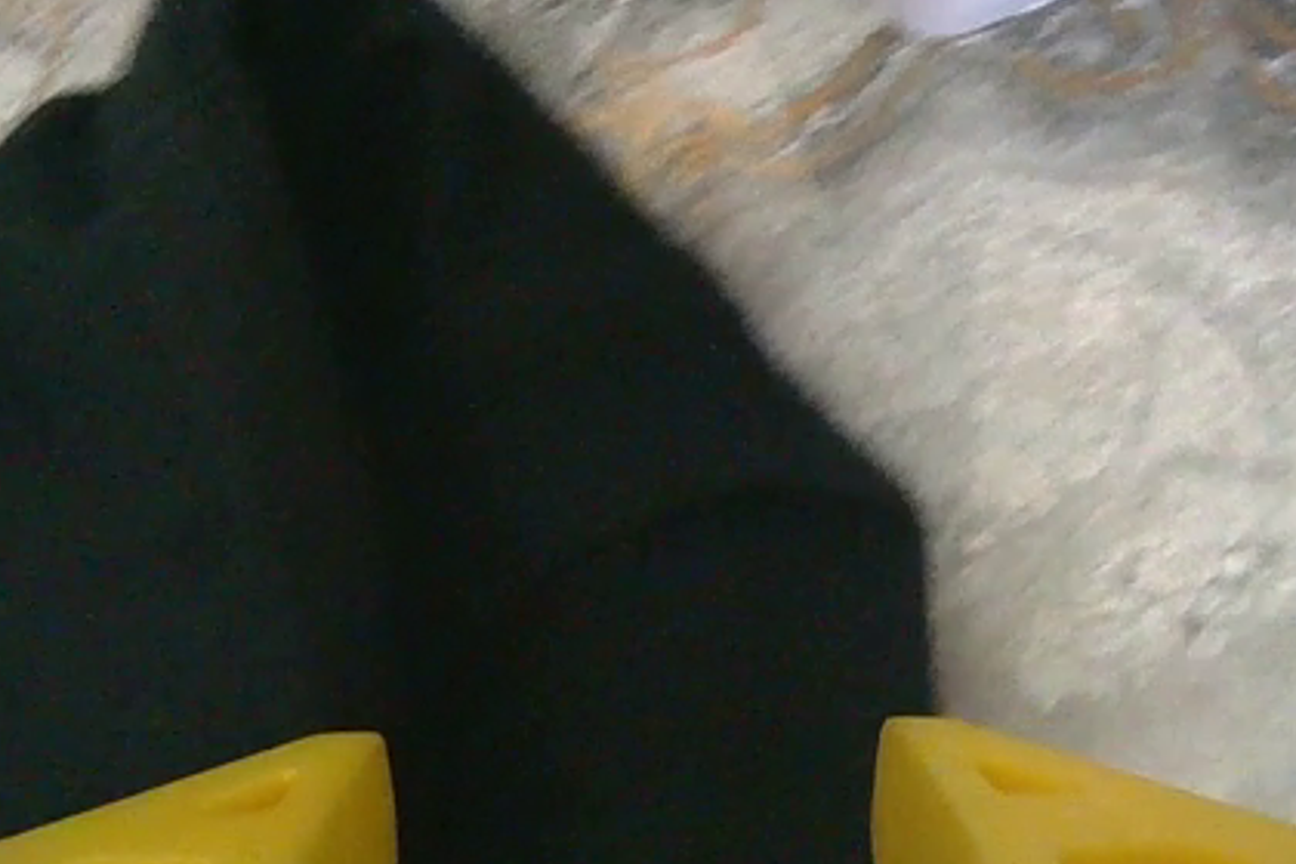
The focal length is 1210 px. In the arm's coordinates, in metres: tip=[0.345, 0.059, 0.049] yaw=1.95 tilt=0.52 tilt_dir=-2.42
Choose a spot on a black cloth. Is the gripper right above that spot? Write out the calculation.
Black cloth: at (310, 424)
Going straight down, the gripper lands at: (687, 693)
Gap right in the picture ≈ -0.037 m
Gap up in the picture ≈ 0.028 m
Picture right, in the arm's axes = (cos(yaw), sin(yaw)) = (cos(1.95), sin(1.95)) = (-0.370, 0.929)
Picture up, in the arm's axes = (-sin(yaw), cos(yaw)) = (-0.929, -0.370)
Move = gap right * picture right + gap up * picture up = -0.037 * (-0.370, 0.929) + 0.028 * (-0.929, -0.370) = (-0.012, -0.045) m
Goal = tip + move = (0.345, 0.059) + (-0.012, -0.045) = (0.333, 0.014) m
Length of the move = sqrt((-0.012)^2 + (-0.045)^2) = 0.047 m
Lined up (within 0.02 m)? 0.047 >= 0.02, so no
